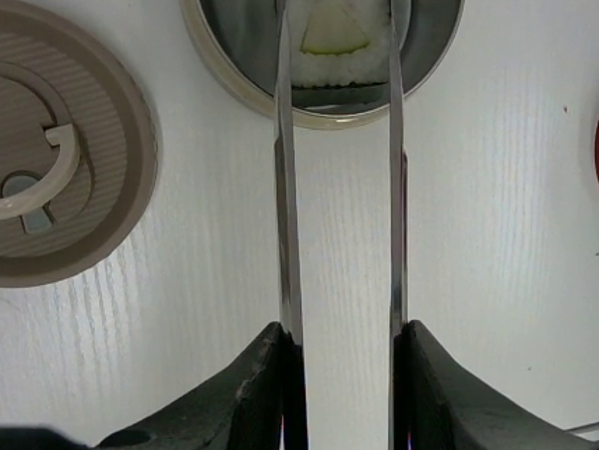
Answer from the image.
Q: Can you tell how far the beige lid seen at 25,150 is from the camera? Answer in a sentence.
A: Its depth is about 0.221 m.
Q: Relative to my fingertips, how far to the side is the beige lid seen at 25,150? Reply in plain English.
A: For the beige lid seen at 25,150: 0.129 m to the left.
